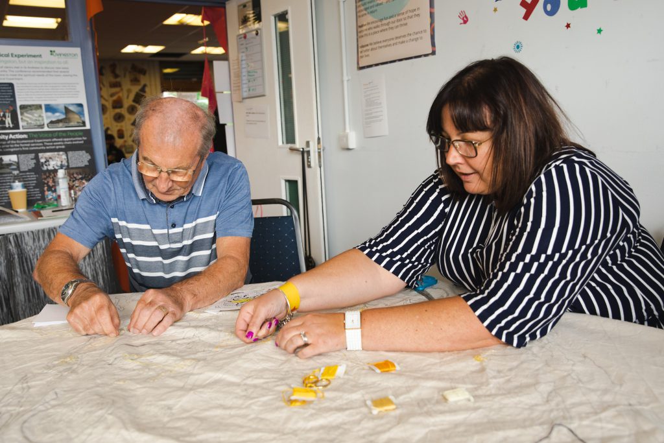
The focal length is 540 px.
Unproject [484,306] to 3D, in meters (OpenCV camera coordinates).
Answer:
(0.32, 0.18, 1.11)

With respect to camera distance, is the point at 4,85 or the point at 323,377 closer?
the point at 323,377

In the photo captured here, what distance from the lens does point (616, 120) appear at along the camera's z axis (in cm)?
226

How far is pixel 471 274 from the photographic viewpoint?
146 centimetres

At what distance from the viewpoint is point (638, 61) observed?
2.15m

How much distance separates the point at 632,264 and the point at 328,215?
2775mm

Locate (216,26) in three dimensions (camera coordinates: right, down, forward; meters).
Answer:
(-1.00, -1.69, 4.66)

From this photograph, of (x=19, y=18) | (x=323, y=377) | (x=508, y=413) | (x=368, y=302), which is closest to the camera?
(x=508, y=413)

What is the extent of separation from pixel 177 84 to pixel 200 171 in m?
10.8

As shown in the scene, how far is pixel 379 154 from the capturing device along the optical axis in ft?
11.4

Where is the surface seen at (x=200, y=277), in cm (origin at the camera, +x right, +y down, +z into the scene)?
(-39, 16, 158)

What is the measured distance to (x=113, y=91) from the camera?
441 inches

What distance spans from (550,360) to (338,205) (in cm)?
293

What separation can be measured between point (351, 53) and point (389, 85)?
420 mm

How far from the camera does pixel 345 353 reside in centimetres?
112

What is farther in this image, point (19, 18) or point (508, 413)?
point (19, 18)

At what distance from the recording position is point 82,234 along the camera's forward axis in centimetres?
180

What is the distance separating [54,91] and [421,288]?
3.20m

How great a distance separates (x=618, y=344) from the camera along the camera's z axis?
108 centimetres

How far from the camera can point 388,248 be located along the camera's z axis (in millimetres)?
1532

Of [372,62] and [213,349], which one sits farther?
[372,62]

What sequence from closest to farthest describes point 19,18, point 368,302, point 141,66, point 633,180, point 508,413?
point 508,413 → point 368,302 → point 633,180 → point 19,18 → point 141,66

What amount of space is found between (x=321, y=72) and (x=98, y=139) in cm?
165
